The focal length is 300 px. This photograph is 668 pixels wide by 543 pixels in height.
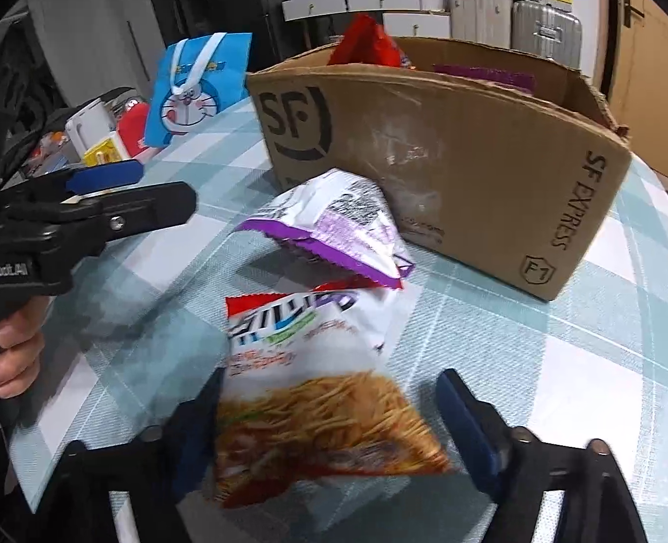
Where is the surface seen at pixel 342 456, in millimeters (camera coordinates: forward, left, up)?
(72, -2, -51)

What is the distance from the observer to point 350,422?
0.075m

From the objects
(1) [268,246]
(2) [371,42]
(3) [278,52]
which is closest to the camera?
(2) [371,42]

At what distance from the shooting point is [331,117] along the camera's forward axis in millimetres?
141

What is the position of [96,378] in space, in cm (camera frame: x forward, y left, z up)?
(15.0, 16.3, -6.9)

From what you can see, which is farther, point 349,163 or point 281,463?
point 349,163

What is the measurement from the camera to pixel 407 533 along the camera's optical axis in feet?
0.273

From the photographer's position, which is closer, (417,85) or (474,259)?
(417,85)

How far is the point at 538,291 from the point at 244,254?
185mm

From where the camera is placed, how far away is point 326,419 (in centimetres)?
7.6

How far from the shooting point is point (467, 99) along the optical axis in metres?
0.095

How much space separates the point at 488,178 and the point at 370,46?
0.083m

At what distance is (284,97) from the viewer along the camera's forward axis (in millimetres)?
148

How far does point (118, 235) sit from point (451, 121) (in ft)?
0.463

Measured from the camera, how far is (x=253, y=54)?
166.8 cm

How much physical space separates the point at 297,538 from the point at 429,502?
0.056 meters

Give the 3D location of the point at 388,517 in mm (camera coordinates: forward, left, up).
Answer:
(89, -22, -96)

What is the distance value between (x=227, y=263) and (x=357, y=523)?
0.174 meters

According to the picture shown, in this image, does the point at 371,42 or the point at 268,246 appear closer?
the point at 371,42

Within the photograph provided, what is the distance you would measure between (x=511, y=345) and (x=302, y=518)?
0.126 metres

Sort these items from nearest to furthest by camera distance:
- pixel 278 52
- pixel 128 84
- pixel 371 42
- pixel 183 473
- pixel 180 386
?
pixel 183 473
pixel 371 42
pixel 180 386
pixel 278 52
pixel 128 84

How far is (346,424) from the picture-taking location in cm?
7.5

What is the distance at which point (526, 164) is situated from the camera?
0.097 m
